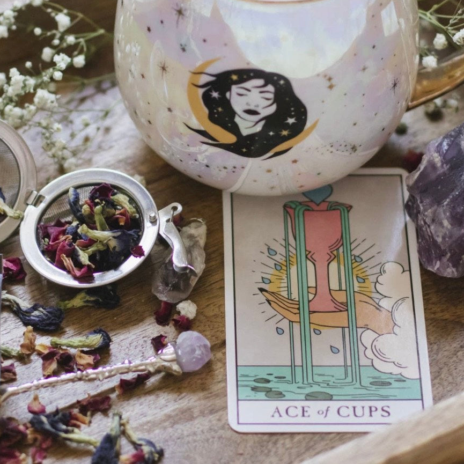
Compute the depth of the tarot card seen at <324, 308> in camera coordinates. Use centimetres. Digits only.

43.8

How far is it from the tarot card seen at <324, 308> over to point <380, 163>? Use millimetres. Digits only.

71

